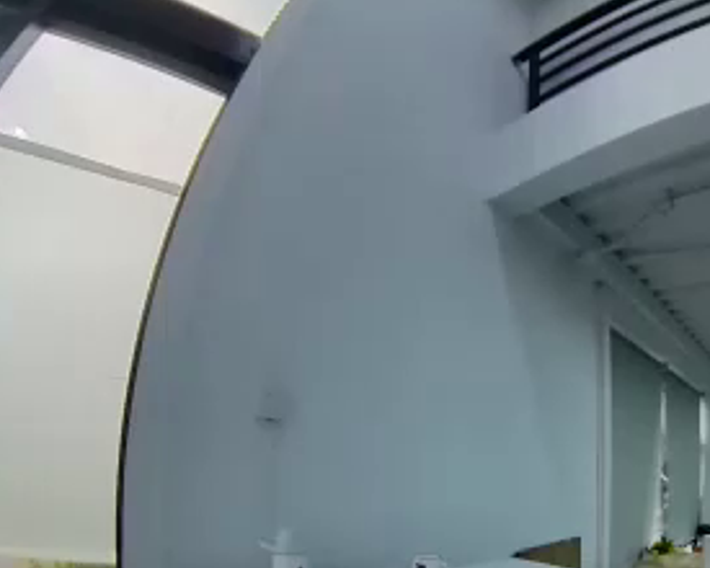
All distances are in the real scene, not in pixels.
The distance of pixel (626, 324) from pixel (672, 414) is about 5.2 ft.
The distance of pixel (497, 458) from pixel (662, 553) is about 5.3 ft.
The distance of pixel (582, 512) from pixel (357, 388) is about 5.0 ft.
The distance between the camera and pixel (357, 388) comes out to 4.2 ft.
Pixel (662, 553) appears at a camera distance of 5.0 ft.
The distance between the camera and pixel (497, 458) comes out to 4.8 ft.
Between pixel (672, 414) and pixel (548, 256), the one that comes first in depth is pixel (548, 256).
